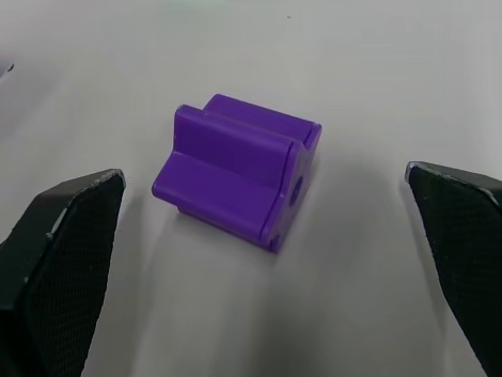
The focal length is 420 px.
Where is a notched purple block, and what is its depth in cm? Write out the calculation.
Position in the image: (236, 172)
Edges: (173, 149), (305, 191)
Size in the image = √((305 − 173)² + (191 − 149)²) = 139 px
Real size ≈ 3.4 cm
Depth = focal length × real size ÷ size in the image = 420 × 3.4 ÷ 139 = 10.3 cm
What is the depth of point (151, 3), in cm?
18.0
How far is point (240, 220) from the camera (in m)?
0.09
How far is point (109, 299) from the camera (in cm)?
10.0
